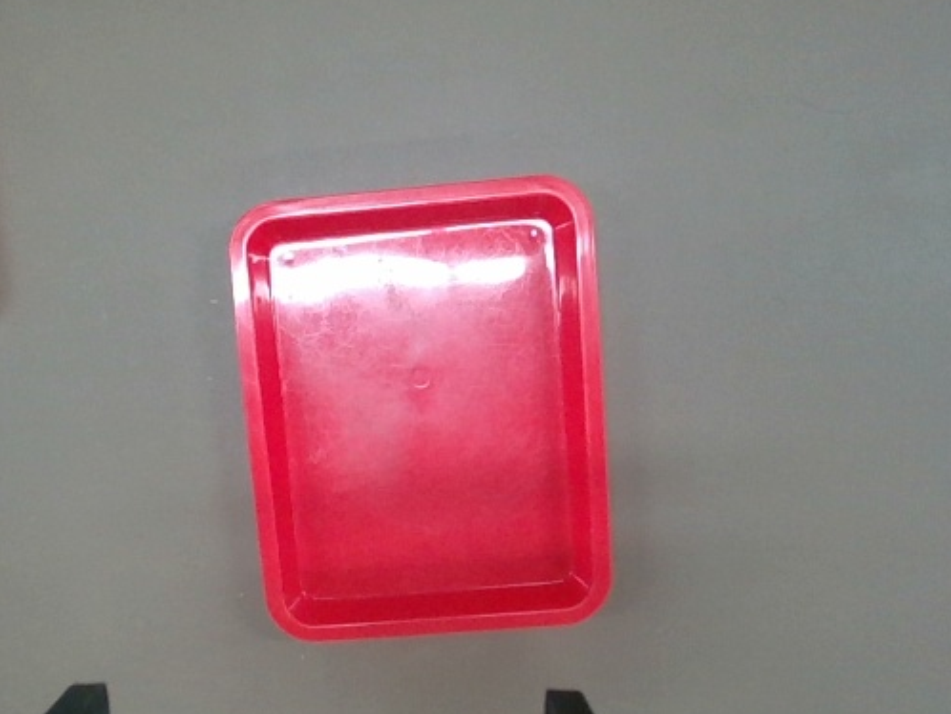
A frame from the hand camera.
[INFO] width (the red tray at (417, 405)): 27 cm
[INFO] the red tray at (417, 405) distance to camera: 58 cm
